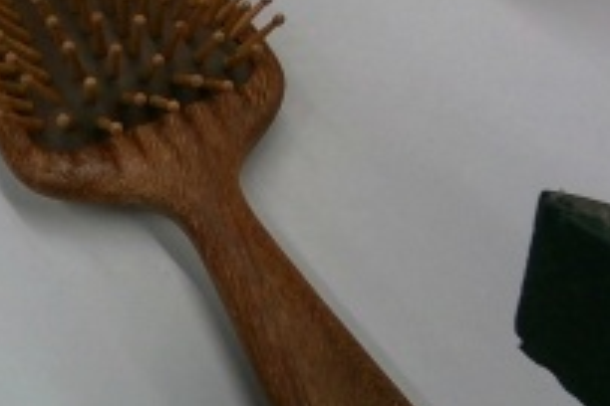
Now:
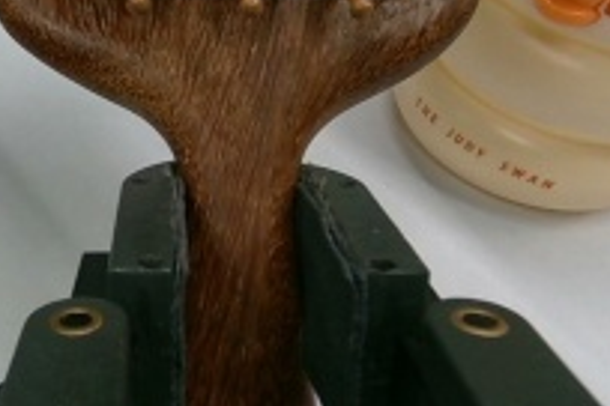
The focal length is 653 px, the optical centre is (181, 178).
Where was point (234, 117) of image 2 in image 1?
moved
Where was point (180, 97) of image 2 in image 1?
moved
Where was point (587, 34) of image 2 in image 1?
out of view
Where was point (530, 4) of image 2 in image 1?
out of view
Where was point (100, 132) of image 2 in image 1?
out of view
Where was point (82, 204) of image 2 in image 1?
out of view
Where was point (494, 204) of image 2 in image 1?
out of view
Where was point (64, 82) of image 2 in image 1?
out of view
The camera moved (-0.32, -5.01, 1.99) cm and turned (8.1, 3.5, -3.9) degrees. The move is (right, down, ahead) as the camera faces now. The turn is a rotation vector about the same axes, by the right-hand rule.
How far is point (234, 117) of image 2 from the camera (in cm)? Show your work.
Match in image 1: it moved, so can't triangulate
Estimated depth ≈ 9.1 cm
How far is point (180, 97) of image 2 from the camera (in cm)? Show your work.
Match in image 1: it moved, so can't triangulate
Estimated depth ≈ 9.1 cm
